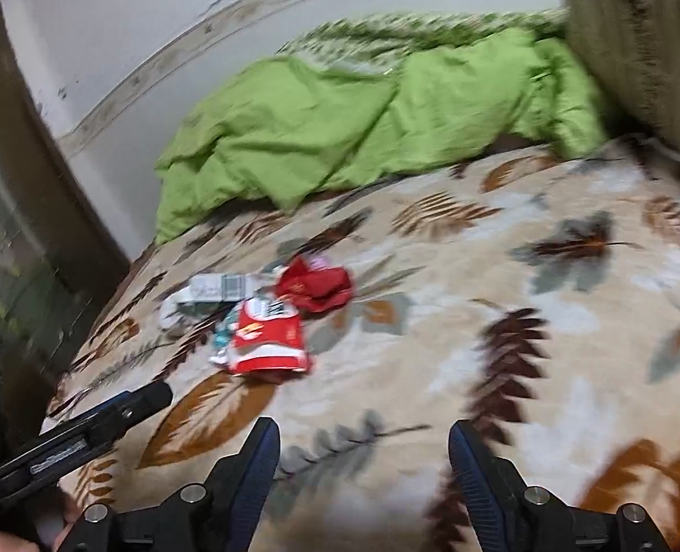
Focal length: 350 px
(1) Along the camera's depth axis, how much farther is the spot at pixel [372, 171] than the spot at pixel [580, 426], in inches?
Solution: Approximately 19.7 inches
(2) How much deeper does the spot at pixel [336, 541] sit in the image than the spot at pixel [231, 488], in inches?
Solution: Approximately 4.3 inches
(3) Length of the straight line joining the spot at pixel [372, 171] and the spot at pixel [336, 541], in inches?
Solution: Approximately 24.7 inches
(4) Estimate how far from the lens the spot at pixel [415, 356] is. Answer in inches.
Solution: Approximately 11.5 inches
